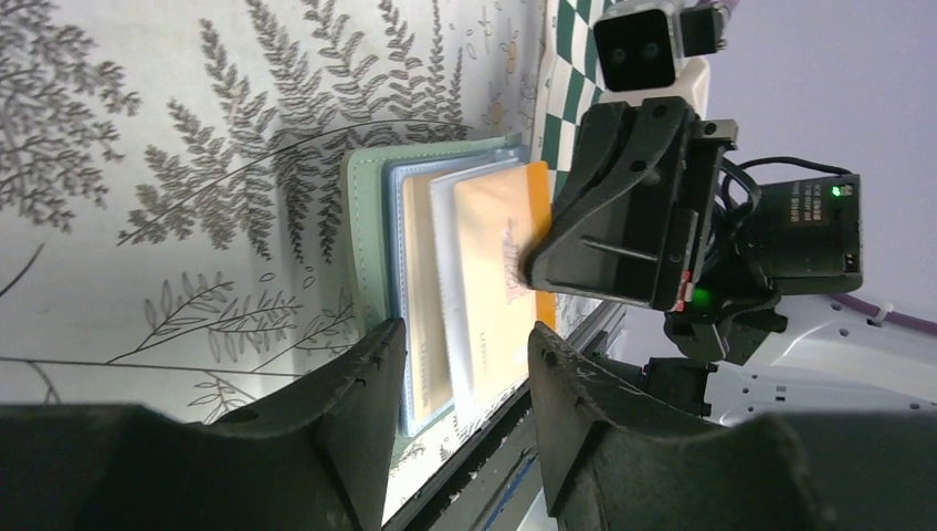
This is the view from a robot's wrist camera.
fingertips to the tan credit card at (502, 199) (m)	0.055
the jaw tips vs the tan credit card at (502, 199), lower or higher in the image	lower
